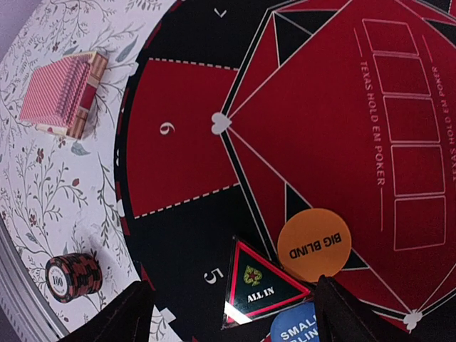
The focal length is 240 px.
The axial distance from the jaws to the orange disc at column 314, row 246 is five centimetres.
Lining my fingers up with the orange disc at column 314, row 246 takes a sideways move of five centimetres right.
